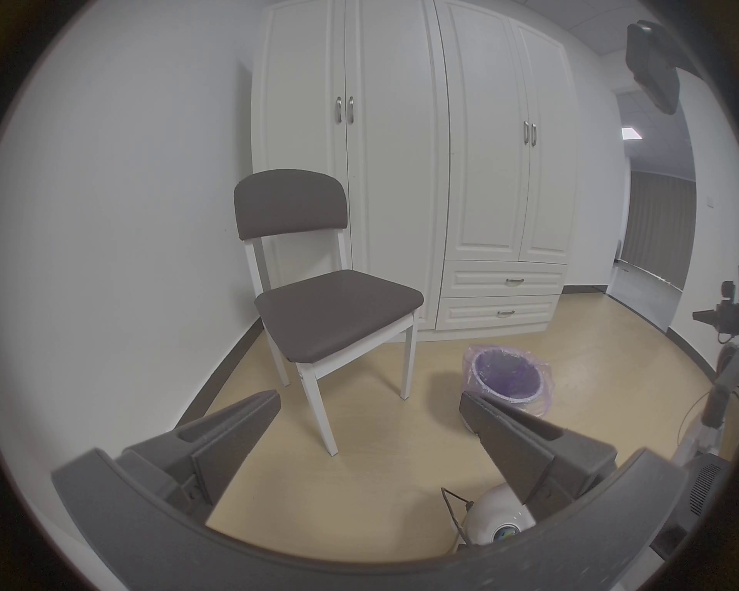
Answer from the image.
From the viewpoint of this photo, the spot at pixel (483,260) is 83.0 centimeters away.
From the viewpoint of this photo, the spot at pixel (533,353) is 86.0 centimeters away.
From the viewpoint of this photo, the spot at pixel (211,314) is 72.2 centimeters away.
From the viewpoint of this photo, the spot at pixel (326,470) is 46.7 centimeters away.
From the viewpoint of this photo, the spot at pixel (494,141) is 60.7 centimeters away.
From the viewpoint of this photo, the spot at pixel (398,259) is 83.6 centimeters away.
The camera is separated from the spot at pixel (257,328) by 108.3 centimeters.
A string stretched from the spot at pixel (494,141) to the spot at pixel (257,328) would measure 151.9 centimeters.
